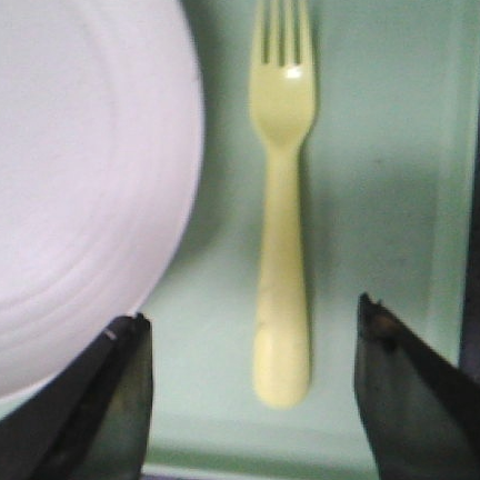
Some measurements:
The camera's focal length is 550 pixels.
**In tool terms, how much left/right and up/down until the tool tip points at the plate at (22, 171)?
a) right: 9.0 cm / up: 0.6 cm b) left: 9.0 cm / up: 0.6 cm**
b

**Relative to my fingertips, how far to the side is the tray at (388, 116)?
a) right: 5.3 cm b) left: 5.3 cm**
a

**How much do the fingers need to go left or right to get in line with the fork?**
Right: 1.3 cm

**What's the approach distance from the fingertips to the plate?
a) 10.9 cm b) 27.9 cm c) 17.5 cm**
a

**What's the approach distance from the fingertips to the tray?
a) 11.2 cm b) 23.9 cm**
a

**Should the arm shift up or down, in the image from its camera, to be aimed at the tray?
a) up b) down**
a

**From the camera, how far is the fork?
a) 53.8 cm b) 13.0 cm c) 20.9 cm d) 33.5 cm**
c

